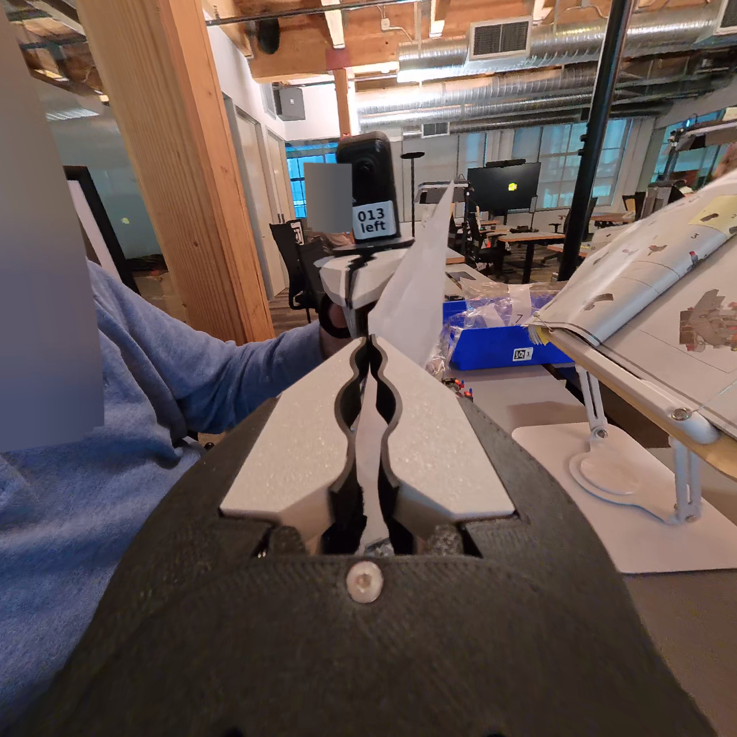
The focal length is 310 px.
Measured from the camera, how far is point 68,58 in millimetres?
3092

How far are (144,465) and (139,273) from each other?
2.903 metres

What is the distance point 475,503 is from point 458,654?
2.8 centimetres

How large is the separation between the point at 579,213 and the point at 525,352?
65.7 centimetres

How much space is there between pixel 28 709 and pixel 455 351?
666 millimetres

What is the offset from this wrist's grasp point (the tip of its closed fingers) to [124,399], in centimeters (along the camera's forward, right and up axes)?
(16.0, -24.8, -4.6)

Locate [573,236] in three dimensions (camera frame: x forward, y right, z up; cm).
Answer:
(102.3, 67.9, 43.8)

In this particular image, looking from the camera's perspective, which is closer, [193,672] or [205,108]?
[193,672]

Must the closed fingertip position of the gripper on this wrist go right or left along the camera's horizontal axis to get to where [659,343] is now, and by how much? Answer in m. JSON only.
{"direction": "right", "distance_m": 0.273}

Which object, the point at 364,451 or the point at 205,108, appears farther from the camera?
the point at 205,108

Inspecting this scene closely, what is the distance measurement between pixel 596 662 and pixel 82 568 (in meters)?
0.337

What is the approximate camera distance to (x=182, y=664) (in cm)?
4.1

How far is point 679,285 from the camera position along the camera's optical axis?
309 millimetres

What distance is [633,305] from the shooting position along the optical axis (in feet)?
1.061

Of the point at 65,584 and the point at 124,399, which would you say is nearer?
the point at 65,584

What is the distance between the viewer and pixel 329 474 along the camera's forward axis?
0.234 feet

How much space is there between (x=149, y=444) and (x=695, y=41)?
21.235 ft

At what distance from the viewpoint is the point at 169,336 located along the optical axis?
0.396 meters

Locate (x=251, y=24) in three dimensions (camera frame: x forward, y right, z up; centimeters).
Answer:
(392.7, -148.9, 437.1)

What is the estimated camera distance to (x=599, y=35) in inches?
139.52

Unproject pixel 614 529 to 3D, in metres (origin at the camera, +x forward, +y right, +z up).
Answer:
(0.337, 0.268, -0.176)

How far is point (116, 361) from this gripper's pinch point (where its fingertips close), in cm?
30.2

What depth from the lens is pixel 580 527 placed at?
6.2 cm

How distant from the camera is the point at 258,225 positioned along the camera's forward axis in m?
4.308

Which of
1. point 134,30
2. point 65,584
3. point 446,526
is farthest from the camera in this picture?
point 134,30

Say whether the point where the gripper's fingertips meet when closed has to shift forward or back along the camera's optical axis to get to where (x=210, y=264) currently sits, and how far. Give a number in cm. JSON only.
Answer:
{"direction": "forward", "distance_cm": 61.4}

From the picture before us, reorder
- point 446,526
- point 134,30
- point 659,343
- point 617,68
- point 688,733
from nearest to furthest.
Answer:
point 688,733 < point 446,526 < point 659,343 < point 134,30 < point 617,68
